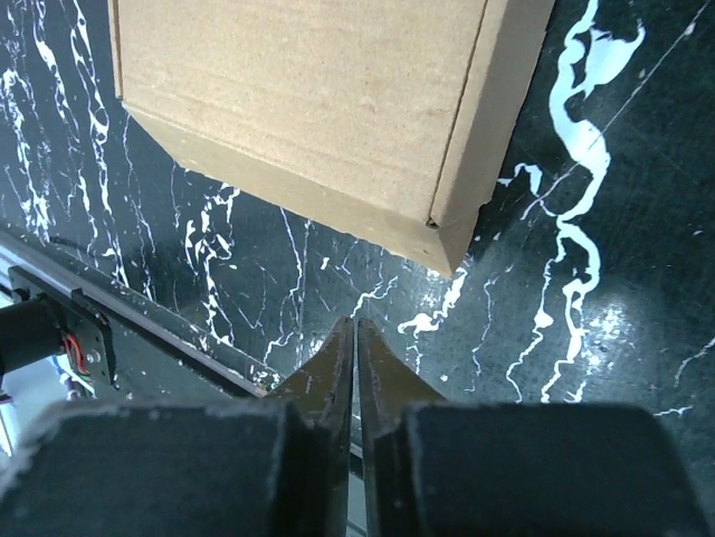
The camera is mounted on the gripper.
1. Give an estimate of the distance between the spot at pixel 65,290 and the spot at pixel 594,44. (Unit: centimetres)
49.4 cm or so.
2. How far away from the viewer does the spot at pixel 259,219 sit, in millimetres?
The camera is 258 mm from the spot at pixel 259,219.
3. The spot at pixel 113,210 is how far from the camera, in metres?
Its depth is about 0.348 m.
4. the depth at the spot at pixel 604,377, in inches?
It's 6.9 in away.
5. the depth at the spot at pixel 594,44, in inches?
The camera is 5.7 in from the spot at pixel 594,44.
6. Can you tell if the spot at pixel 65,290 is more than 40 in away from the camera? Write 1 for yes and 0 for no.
0
